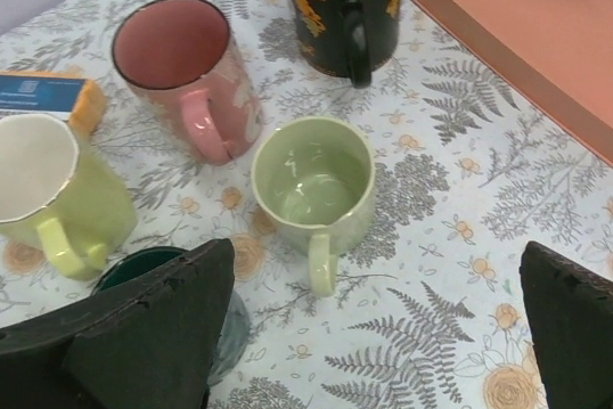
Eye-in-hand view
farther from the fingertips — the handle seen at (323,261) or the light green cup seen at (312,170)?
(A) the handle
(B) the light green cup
B
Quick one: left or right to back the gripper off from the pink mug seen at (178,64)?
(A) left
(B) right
B
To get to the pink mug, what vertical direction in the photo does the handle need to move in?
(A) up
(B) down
A
